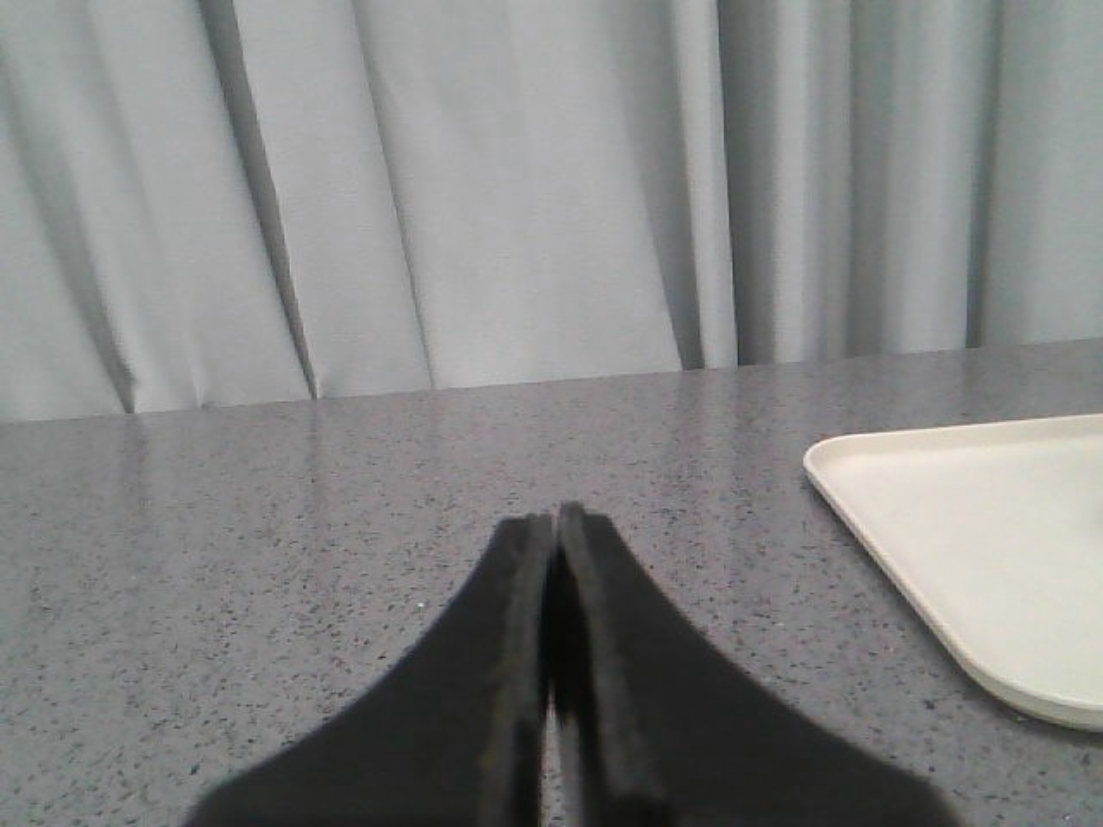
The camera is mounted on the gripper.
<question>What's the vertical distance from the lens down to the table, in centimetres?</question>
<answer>17.4</answer>
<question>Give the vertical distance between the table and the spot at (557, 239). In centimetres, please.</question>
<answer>10.5</answer>
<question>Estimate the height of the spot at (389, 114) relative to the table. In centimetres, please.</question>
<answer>20.1</answer>
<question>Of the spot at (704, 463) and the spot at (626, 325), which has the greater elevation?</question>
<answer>spot at (626, 325)</answer>
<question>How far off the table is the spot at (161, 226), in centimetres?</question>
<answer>13.8</answer>
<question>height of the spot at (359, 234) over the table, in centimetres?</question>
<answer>12.1</answer>
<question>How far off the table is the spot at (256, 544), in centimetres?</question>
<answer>0.0</answer>
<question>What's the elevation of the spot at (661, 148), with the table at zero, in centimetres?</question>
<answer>16.2</answer>
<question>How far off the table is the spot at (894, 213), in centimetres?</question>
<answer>10.1</answer>
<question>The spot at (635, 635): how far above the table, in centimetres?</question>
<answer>12.9</answer>
